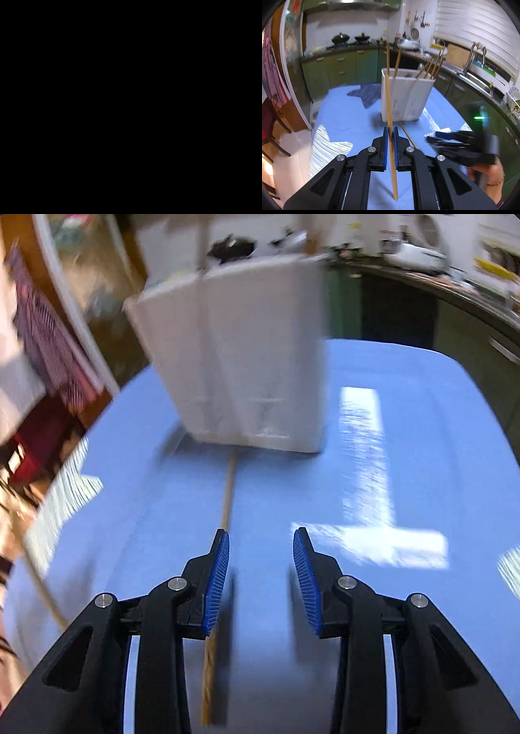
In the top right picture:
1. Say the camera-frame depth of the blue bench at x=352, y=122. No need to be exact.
307 millimetres
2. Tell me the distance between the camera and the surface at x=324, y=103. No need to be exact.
364 millimetres
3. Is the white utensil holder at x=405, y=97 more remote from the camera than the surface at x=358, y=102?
No
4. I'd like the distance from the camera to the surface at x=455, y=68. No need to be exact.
892 millimetres
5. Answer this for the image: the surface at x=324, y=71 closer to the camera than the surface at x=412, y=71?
No
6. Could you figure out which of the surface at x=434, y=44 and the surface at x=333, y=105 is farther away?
The surface at x=434, y=44
